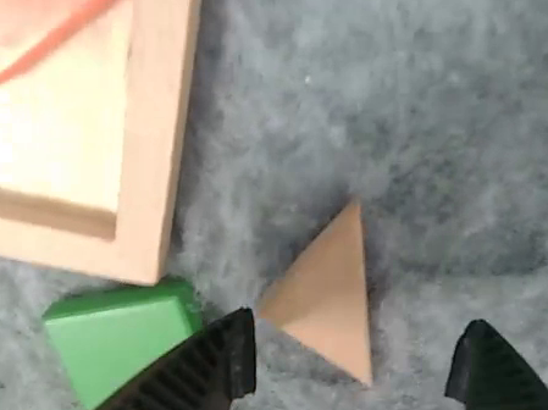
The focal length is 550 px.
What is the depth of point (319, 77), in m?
0.11
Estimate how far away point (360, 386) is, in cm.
14.3
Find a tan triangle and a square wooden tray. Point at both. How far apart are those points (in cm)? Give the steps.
Tan triangle: at (316, 302), depth ≈ 11.8 cm
Square wooden tray: at (48, 167), depth ≈ 11.7 cm
Offset in the image plane ≈ 6.4 cm
Depth offset = 11.8 - 11.7 = 0.1 cm
Distance = √(offset in the image plane² + depth offset²) = √(6.4² + 0.1²) = 6.4 cm
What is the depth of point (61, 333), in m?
0.13
